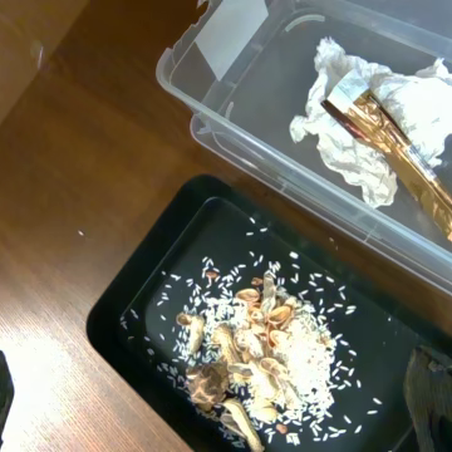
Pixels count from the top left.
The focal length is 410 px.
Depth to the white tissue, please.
32.0 centimetres
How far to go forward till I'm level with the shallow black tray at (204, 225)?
28.7 centimetres
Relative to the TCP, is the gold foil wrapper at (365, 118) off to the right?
yes
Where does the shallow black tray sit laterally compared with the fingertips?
left 0.8 centimetres
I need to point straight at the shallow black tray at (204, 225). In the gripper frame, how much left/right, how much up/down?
left 0.8 centimetres, down 10.1 centimetres
